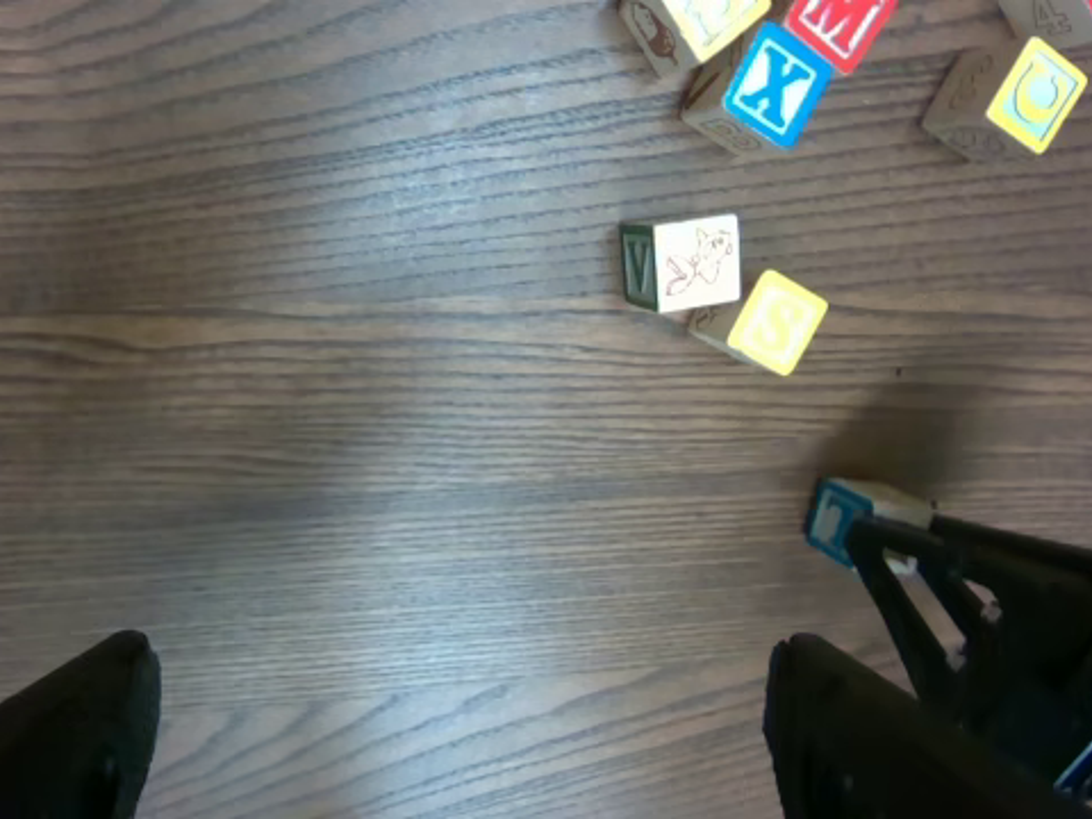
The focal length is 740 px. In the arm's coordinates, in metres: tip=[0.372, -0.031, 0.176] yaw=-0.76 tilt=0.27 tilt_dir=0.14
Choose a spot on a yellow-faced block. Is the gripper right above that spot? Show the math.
Yellow-faced block: pixel (1040, 89)
Where the gripper would land: (365, 383)
Offset right in the image ≈ 0.232 m
Offset up in the image ≈ 0.106 m
Image right, in the arm's axes = (cos(yaw), sin(yaw)) = (cos(-0.76), sin(-0.76)) = (0.725, -0.689)
Image up, in the arm's axes = (-sin(yaw), cos(yaw)) = (0.689, 0.725)
Move = offset right · image right + offset up · image up = 0.232 · (0.725, -0.689) + 0.106 · (0.689, 0.725) = (0.241, -0.083) m
New position = tip + move = (0.372, -0.031) + (0.241, -0.083) = (0.613, -0.114) m
Distance to move = √(0.241² + (-0.083)²) = 0.255 m
Lined up (within 0.02 m)? 0.255 ≥ 0.02, so no
